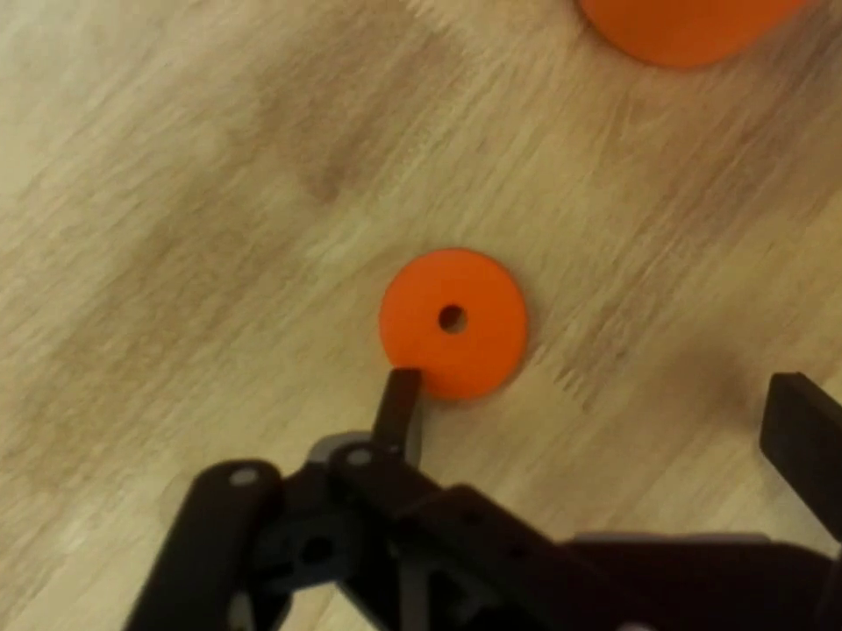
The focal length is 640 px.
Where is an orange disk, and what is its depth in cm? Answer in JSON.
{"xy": [452, 309], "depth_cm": 16.3}
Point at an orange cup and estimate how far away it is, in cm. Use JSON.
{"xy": [677, 33], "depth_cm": 14.9}
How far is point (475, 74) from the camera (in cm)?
17.1
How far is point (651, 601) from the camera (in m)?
0.08
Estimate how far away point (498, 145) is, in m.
0.17
